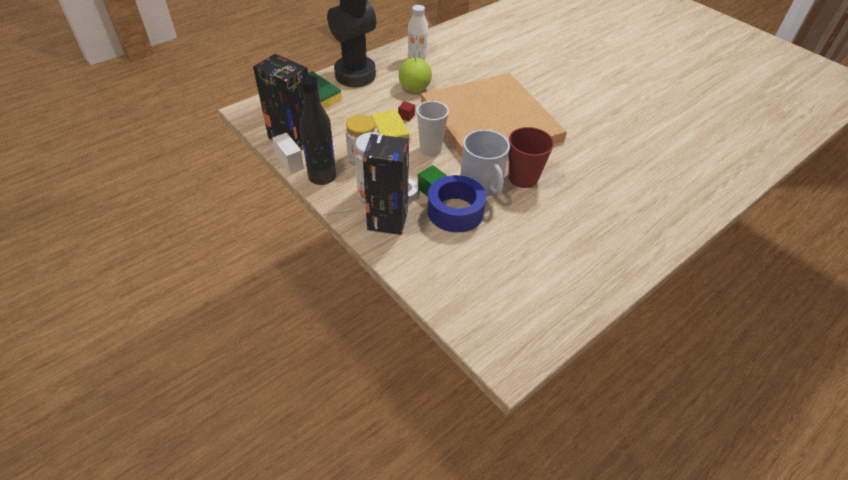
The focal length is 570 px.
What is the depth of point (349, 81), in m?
1.414
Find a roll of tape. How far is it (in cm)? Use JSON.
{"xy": [456, 191], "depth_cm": 116.0}
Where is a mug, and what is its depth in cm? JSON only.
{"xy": [485, 167], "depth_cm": 112.3}
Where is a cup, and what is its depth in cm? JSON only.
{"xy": [525, 164], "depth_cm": 114.4}
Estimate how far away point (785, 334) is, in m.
1.886
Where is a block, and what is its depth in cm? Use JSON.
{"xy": [288, 153], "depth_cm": 117.5}
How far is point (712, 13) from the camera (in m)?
1.759
